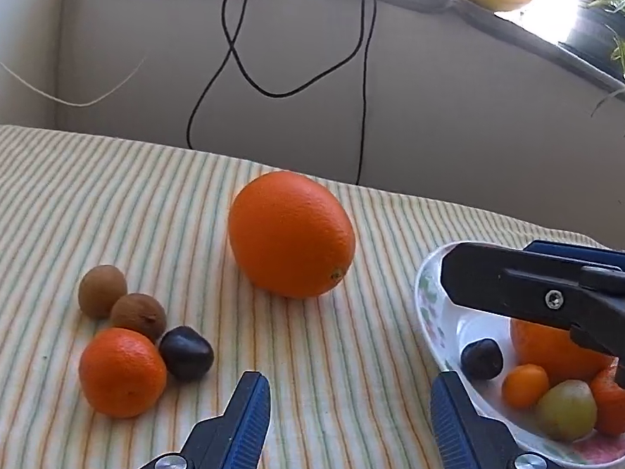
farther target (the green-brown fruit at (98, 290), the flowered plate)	the flowered plate
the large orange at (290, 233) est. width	61 mm
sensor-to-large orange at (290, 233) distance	209 mm
